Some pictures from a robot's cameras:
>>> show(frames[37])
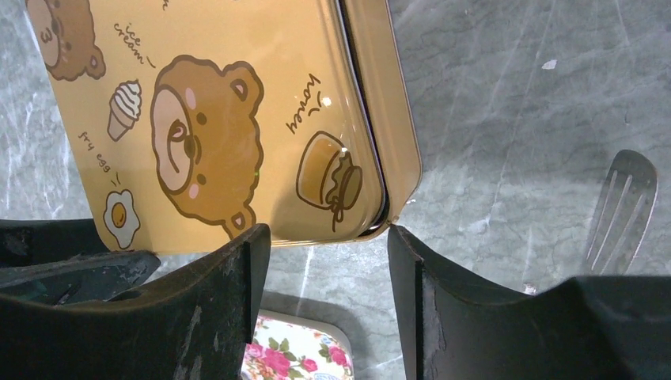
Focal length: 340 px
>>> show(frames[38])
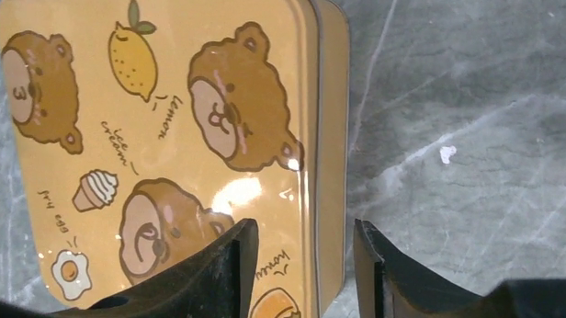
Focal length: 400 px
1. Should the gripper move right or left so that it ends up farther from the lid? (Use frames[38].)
Right.
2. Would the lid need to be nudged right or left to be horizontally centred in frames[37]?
Right.
